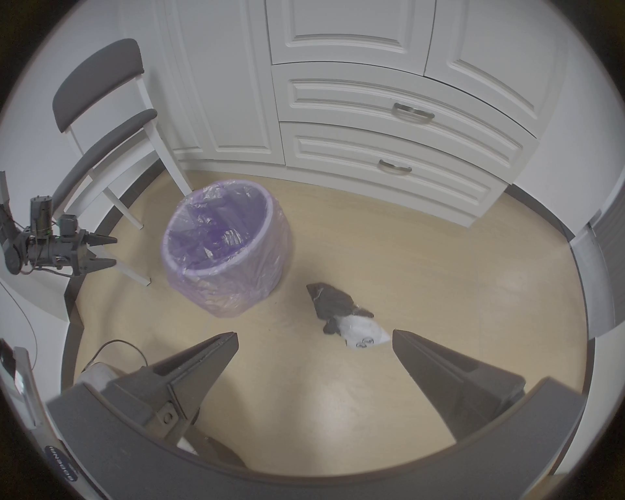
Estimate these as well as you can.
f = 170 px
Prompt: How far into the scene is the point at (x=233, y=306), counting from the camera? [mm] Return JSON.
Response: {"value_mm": 274}

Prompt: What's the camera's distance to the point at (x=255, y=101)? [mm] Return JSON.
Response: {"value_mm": 423}

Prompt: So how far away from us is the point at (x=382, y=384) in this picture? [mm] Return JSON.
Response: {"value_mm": 325}

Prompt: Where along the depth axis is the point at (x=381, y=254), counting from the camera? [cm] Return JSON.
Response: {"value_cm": 50.7}

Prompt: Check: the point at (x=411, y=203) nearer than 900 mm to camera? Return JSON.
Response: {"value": true}

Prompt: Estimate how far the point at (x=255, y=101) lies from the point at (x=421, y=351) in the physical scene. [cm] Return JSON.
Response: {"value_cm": 68.3}

